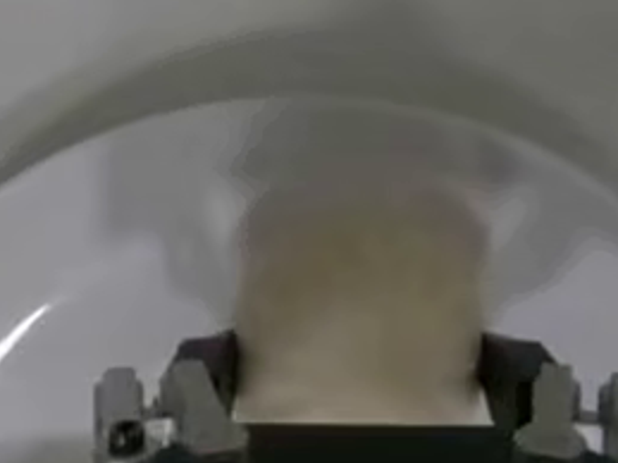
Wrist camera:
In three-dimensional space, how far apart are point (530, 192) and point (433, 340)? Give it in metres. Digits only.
0.051
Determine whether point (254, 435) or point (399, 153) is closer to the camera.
point (254, 435)
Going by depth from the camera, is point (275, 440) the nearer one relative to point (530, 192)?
Yep.
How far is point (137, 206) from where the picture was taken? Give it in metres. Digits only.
0.228
